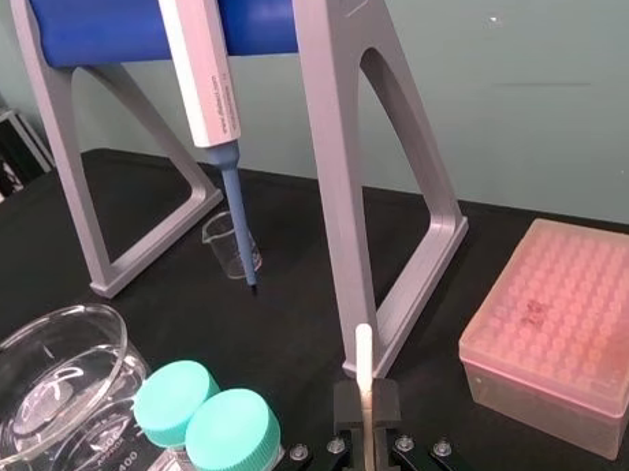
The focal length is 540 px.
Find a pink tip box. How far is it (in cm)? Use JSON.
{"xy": [574, 331], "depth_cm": 28.0}
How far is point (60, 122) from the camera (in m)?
0.440
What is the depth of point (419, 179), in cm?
40.5
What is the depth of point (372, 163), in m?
0.903
